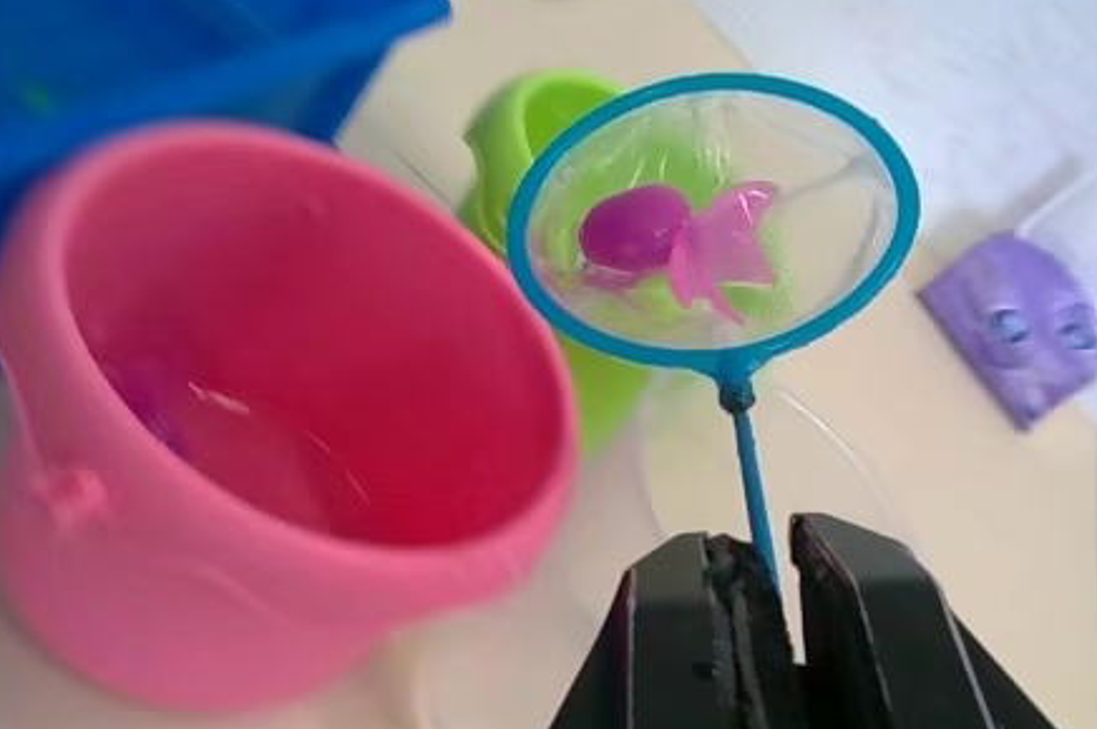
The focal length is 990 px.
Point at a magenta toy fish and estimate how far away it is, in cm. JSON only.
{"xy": [645, 232], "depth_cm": 19.3}
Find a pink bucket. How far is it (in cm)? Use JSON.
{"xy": [293, 395], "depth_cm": 26.5}
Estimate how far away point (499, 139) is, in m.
0.293
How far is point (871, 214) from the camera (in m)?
0.184
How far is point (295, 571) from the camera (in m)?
0.178
